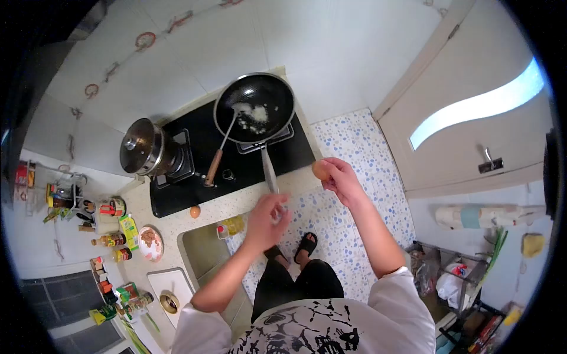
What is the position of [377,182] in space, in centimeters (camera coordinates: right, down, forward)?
(86.1, 8.0, 142.9)

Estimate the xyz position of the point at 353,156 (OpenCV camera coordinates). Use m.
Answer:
(0.652, -0.143, 1.481)

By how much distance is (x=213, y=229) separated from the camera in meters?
1.17

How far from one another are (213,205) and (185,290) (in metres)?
0.45

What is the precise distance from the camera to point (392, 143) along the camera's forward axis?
1.41 m

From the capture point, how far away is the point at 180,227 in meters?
0.71

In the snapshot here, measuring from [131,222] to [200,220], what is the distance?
0.47 m

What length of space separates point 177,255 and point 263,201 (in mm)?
599

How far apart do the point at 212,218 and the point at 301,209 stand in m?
0.87

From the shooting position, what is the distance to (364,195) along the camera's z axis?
399mm

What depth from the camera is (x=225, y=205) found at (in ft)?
2.31

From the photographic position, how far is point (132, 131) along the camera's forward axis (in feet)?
1.75

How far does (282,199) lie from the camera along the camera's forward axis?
402 millimetres

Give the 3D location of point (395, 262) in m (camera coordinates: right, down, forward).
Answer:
(0.276, 0.211, 0.329)

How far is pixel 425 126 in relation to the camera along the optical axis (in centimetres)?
90.0

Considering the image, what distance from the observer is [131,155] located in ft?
1.70
